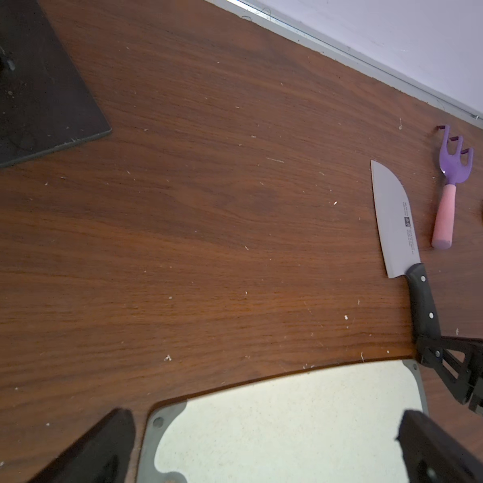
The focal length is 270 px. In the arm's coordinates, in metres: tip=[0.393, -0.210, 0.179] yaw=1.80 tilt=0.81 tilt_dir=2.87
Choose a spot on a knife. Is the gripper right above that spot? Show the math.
Knife: pixel (401, 251)
Going straight down, the gripper lands at: (183, 357)
Gap right in the picture ≈ 0.288 m
Gap up in the picture ≈ 0.116 m
Picture right, in the arm's axes = (cos(yaw), sin(yaw)) = (cos(1.80), sin(1.80)) = (-0.227, 0.974)
Picture up, in the arm's axes = (-sin(yaw), cos(yaw)) = (-0.974, -0.227)
Move = gap right * picture right + gap up * picture up = 0.288 * (-0.227, 0.974) + 0.116 * (-0.974, -0.227) = (-0.178, 0.254) m
Goal = tip + move = (0.393, -0.210) + (-0.178, 0.254) = (0.215, 0.044) m
Length of the move = sqrt((-0.178)^2 + 0.254^2) = 0.310 m
Lined up (within 0.02 m)? 0.310 >= 0.02, so no
